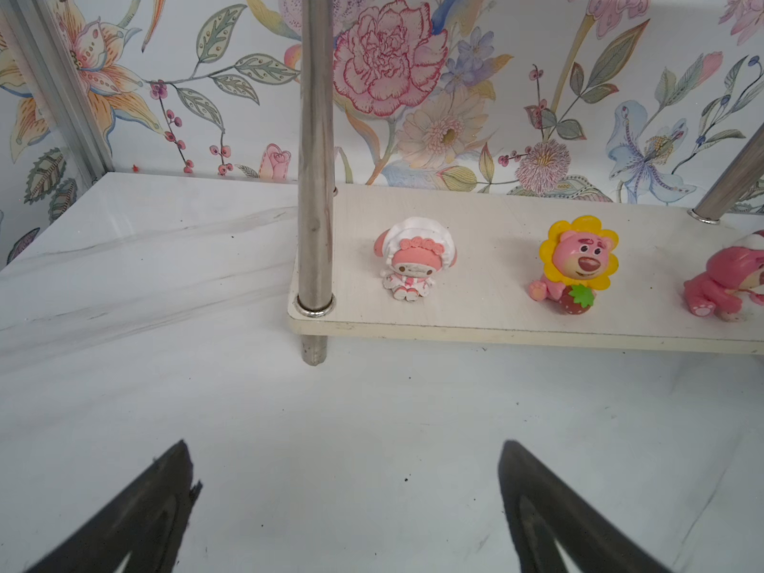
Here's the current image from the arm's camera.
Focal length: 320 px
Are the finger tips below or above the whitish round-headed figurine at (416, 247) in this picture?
In the picture, the finger tips are below the whitish round-headed figurine at (416, 247).
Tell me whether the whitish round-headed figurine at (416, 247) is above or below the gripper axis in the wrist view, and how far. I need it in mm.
7 mm up.
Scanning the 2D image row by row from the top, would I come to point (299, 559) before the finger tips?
No.
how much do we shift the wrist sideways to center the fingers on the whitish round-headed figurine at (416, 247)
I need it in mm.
About 47 mm right.
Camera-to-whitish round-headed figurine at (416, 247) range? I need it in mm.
Around 219 mm.
